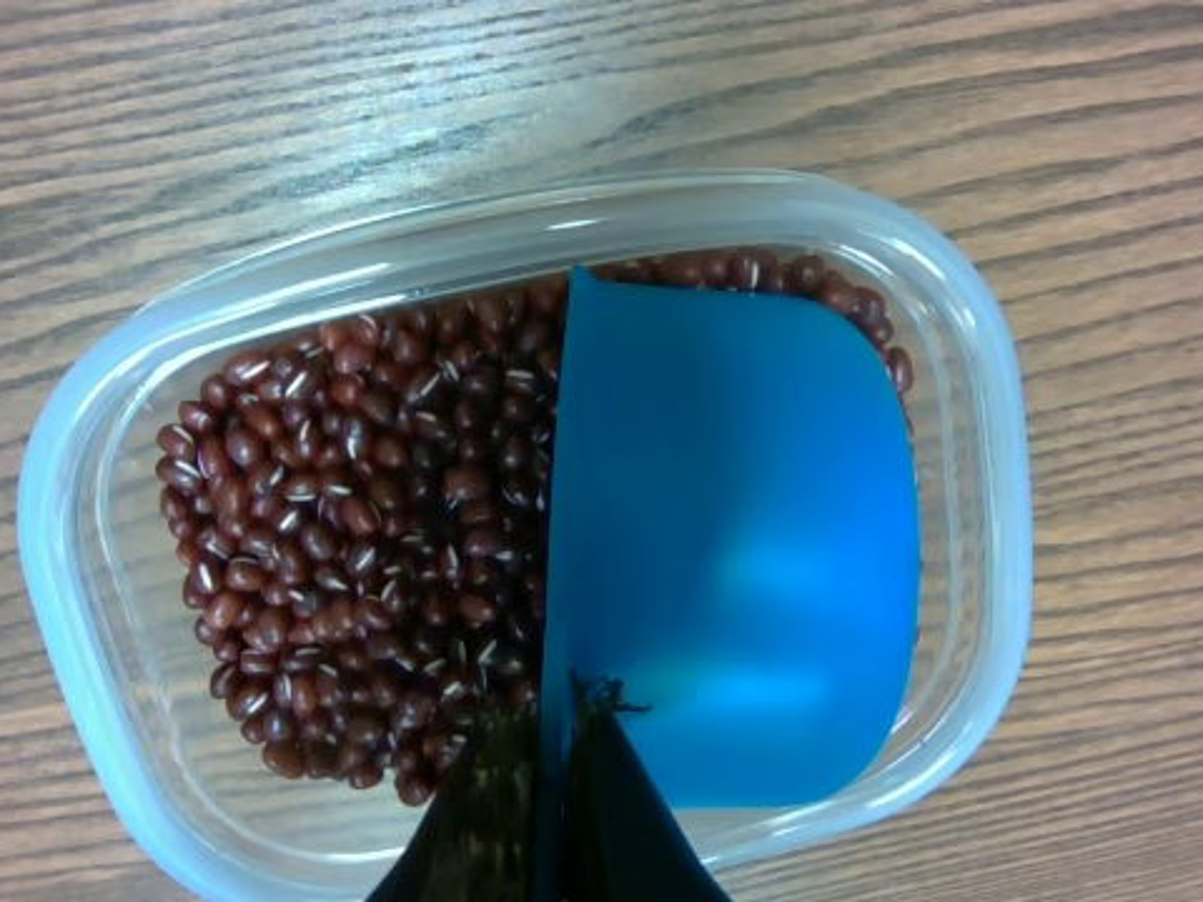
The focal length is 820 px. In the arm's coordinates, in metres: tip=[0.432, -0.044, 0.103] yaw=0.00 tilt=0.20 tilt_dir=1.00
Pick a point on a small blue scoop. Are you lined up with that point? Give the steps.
Small blue scoop: at (735, 547)
Where the gripper would land: (537, 565)
Gap right in the picture ≈ 0.023 m
Gap up in the picture ≈ 0.018 m
Picture right, in the arm's axes = (cos(yaw), sin(yaw)) = (cos(0.00), sin(0.00)) = (1.000, 0.000)
Picture up, in the arm's axes = (-sin(yaw), cos(yaw)) = (0.000, 1.000)
Move = gap right * picture right + gap up * picture up = 0.023 * (1.000, 0.000) + 0.018 * (0.000, 1.000) = (0.023, 0.018) m
New position = tip + move = (0.432, -0.044) + (0.023, 0.018) = (0.455, -0.026) m
Distance to move = sqrt(0.023^2 + 0.018^2) = 0.029 m
Lined up (within 0.02 m)? 0.029 >= 0.02, so no
